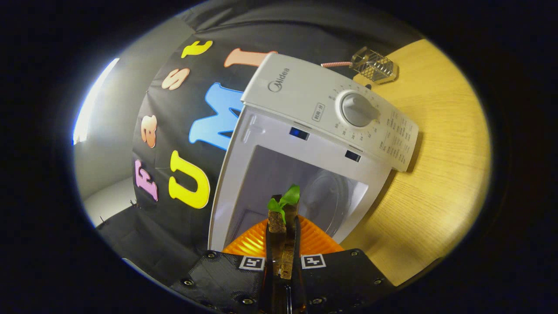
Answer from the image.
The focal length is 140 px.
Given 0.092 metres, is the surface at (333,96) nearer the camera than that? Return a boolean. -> false
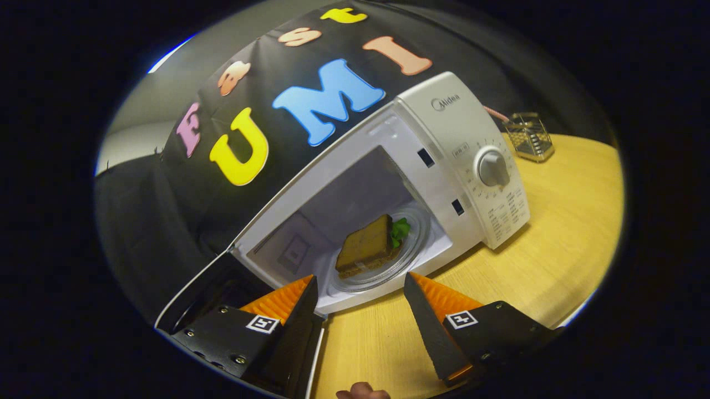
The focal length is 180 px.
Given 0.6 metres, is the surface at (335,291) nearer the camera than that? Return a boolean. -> true
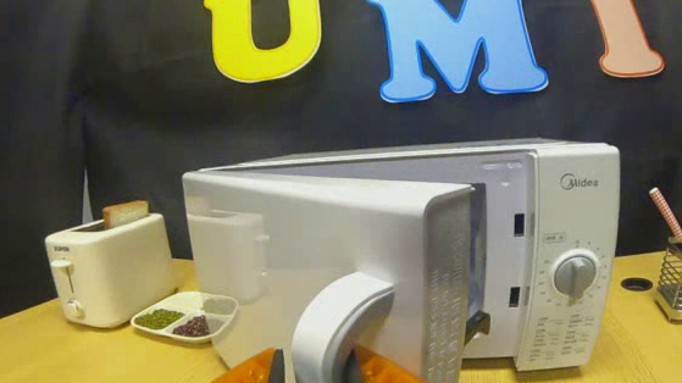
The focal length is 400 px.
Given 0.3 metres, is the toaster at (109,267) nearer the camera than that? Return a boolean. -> false
